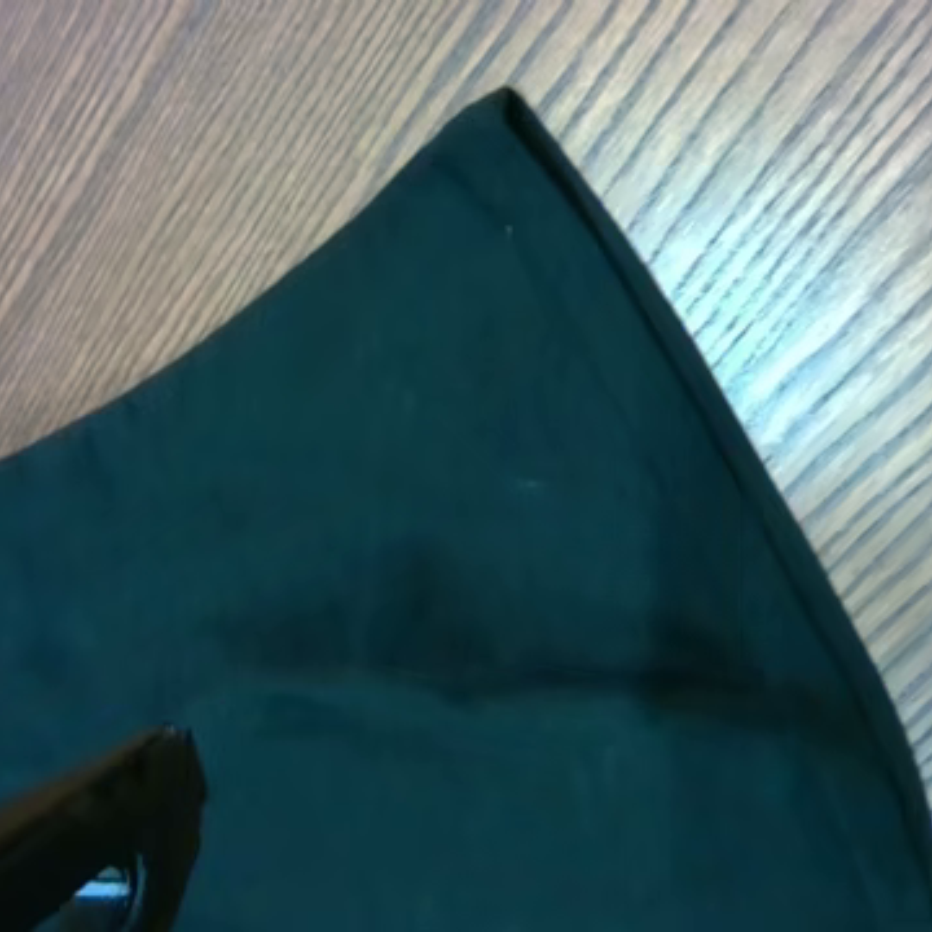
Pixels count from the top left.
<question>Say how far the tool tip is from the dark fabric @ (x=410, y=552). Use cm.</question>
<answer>16.0 cm.</answer>
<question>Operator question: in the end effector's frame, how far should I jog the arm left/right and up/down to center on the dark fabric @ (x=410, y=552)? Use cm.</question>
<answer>Left by 5.4 cm; down by 5.5 cm.</answer>
